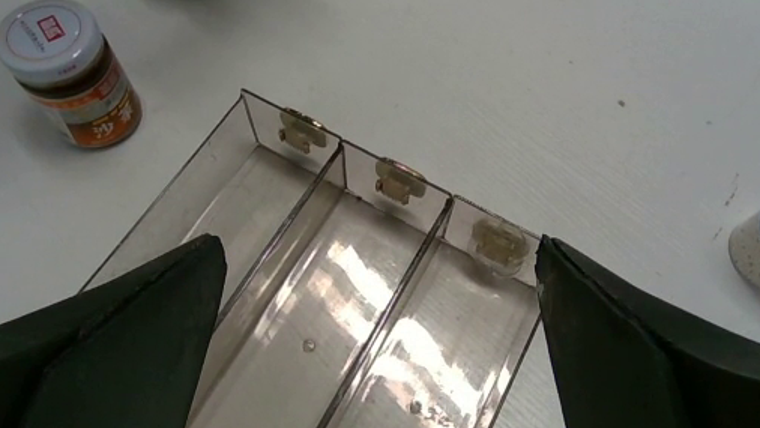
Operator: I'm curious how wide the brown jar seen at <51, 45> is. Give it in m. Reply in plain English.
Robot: The real-world width of the brown jar seen at <51, 45> is close to 0.057 m.
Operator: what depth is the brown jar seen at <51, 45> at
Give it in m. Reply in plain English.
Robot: The brown jar seen at <51, 45> has a depth from the camera of 0.363 m.
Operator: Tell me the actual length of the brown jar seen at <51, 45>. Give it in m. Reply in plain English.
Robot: The longest visible dimension of the brown jar seen at <51, 45> is 0.107 m.
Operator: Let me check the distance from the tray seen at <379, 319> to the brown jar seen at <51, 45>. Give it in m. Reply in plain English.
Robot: Taking depth into account, the tray seen at <379, 319> and the brown jar seen at <51, 45> are 0.270 m apart.
